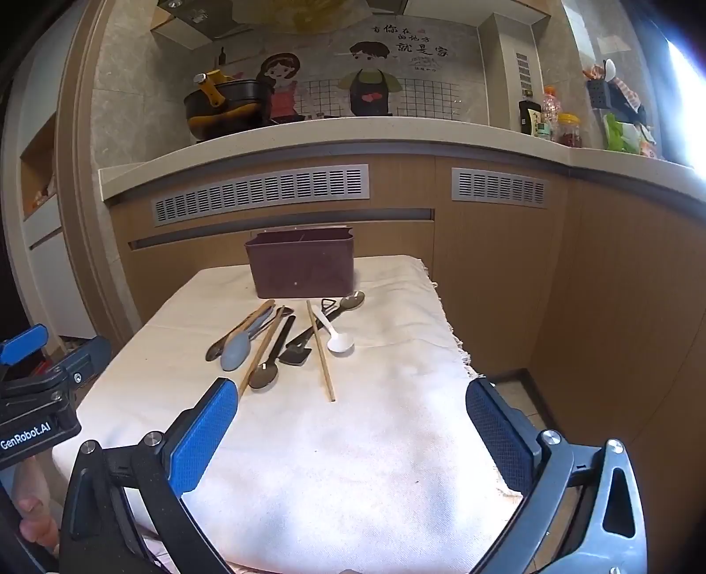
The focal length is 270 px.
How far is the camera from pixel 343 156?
0.540 m

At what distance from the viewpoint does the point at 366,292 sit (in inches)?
19.05

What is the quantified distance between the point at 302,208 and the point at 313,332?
33.9 centimetres

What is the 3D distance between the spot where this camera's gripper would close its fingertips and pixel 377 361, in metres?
0.195

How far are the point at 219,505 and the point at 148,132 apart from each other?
1.163 m

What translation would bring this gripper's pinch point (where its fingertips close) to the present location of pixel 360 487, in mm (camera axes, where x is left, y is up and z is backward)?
(-7, -114, -52)

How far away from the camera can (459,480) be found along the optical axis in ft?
0.571

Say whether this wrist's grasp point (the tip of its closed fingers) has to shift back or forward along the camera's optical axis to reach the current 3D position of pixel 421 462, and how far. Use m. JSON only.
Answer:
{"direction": "forward", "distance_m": 0.067}

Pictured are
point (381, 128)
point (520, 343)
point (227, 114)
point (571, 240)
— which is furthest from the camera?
point (520, 343)

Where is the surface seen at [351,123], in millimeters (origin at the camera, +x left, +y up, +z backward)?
(0, 369, -484)

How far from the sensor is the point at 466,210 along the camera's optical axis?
23.12 inches

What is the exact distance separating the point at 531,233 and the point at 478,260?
0.182 metres

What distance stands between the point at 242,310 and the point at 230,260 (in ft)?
0.877

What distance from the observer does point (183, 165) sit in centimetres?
51.2

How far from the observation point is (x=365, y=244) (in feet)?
2.076

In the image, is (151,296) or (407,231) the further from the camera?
(151,296)

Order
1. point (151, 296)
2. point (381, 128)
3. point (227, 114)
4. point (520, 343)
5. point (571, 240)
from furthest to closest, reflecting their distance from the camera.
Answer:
point (520, 343), point (151, 296), point (227, 114), point (571, 240), point (381, 128)

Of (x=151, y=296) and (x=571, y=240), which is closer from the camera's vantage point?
(x=571, y=240)

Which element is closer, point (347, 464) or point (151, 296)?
point (347, 464)

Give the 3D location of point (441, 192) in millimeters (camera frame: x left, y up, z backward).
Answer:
(-210, 248, -571)

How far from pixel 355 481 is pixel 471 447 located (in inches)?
4.16

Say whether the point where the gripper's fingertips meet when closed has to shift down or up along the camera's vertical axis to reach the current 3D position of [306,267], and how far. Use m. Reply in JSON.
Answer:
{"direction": "up", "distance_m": 0.091}

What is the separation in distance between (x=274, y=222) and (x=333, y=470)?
1.835 ft

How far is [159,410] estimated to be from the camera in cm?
24.4

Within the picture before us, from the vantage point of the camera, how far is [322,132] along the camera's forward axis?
0.493m

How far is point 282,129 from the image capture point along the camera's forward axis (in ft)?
1.600

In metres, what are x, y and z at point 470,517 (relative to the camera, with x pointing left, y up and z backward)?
(-0.090, -0.165, -0.142)
